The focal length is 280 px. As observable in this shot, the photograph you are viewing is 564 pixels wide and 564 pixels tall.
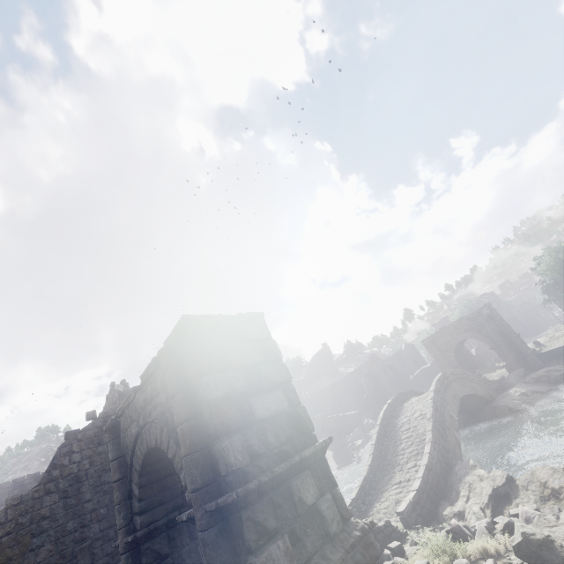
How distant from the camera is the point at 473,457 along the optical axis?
17984 mm

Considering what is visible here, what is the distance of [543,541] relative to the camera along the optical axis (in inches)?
186

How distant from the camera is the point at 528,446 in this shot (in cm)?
1603

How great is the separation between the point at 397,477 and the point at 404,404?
611 cm

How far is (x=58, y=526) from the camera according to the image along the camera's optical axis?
11219 mm

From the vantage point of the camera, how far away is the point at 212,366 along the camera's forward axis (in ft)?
21.3

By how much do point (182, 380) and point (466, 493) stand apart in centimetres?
1103

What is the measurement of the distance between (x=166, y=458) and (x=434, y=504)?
9.96 meters

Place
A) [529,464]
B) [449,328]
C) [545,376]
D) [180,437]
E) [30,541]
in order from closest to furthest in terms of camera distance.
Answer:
[180,437], [30,541], [529,464], [545,376], [449,328]

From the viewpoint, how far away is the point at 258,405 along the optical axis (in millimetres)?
6441

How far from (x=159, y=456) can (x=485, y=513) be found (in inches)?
404

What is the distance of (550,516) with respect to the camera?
20.7 feet

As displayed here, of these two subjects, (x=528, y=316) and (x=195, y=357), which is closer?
(x=195, y=357)

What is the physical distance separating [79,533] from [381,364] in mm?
39431

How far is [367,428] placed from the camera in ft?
120

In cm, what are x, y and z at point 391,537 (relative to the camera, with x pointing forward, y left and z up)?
(750, -292, -679)

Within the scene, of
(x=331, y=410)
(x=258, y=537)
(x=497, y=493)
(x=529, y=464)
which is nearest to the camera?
(x=258, y=537)

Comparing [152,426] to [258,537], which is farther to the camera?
[152,426]

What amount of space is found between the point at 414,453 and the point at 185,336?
13.5 m

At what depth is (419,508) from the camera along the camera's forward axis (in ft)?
33.0

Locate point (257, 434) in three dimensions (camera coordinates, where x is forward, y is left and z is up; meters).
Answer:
(6.09, 0.52, -3.30)

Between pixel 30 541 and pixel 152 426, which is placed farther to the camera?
pixel 30 541

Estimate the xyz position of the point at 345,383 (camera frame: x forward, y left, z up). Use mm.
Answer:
(51188, -11597, -18475)
